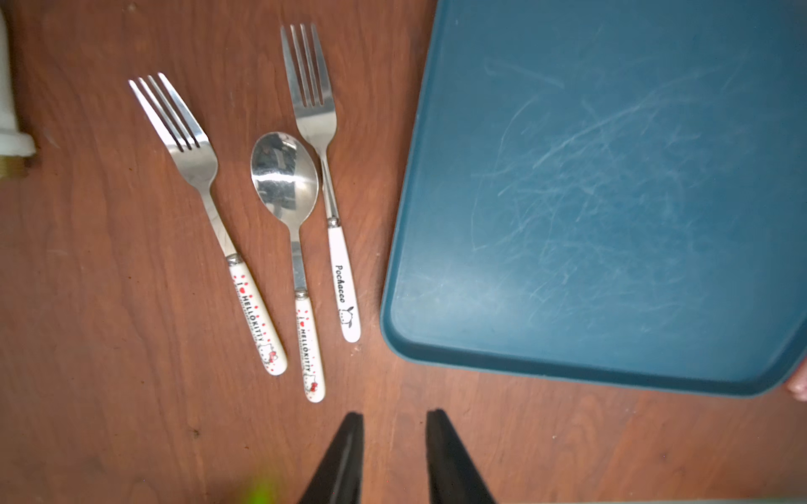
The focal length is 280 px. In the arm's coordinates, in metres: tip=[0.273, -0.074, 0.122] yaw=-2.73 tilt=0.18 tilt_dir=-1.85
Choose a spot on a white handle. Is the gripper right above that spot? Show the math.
White handle: at (340, 263)
Going straight down, the gripper lands at: (382, 283)
Error right in the image: about -0.027 m
Error up in the image: about 0.013 m
Image right, in the arm's axes = (cos(yaw), sin(yaw)) = (cos(-2.73), sin(-2.73)) = (-0.916, -0.400)
Image up, in the arm's axes = (-sin(yaw), cos(yaw)) = (0.400, -0.916)
Move = error right * image right + error up * image up = -0.027 * (-0.916, -0.400) + 0.013 * (0.400, -0.916) = (0.030, -0.001) m
Goal = tip + move = (0.273, -0.074) + (0.030, -0.001) = (0.303, -0.075) m
Distance to move = sqrt(0.030^2 + (-0.001)^2) = 0.030 m
Lined up (within 0.02 m)? 0.030 >= 0.02, so no
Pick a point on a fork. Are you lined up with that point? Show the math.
Fork: at (183, 137)
Going straight down, the gripper lands at: (382, 283)
Error right in the image: about -0.108 m
Error up in the image: about 0.087 m
Image right, in the arm's axes = (cos(yaw), sin(yaw)) = (cos(-2.73), sin(-2.73)) = (-0.916, -0.400)
Image up, in the arm's axes = (-sin(yaw), cos(yaw)) = (0.400, -0.916)
Move = error right * image right + error up * image up = -0.108 * (-0.916, -0.400) + 0.087 * (0.400, -0.916) = (0.134, -0.036) m
Goal = tip + move = (0.273, -0.074) + (0.134, -0.036) = (0.407, -0.110) m
Distance to move = sqrt(0.134^2 + (-0.036)^2) = 0.139 m
Lined up (within 0.02 m)? 0.139 >= 0.02, so no
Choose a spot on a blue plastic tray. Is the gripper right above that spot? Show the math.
Blue plastic tray: at (601, 242)
Going straight down, the gripper lands at: (382, 283)
Error right in the image: about 0.156 m
Error up in the image: about 0.020 m
Image right, in the arm's axes = (cos(yaw), sin(yaw)) = (cos(-2.73), sin(-2.73)) = (-0.916, -0.400)
Image up, in the arm's axes = (-sin(yaw), cos(yaw)) = (0.400, -0.916)
Move = error right * image right + error up * image up = 0.156 * (-0.916, -0.400) + 0.020 * (0.400, -0.916) = (-0.135, -0.081) m
Goal = tip + move = (0.273, -0.074) + (-0.135, -0.081) = (0.138, -0.155) m
Distance to move = sqrt((-0.135)^2 + (-0.081)^2) = 0.157 m
Lined up (within 0.02 m)? 0.157 >= 0.02, so no
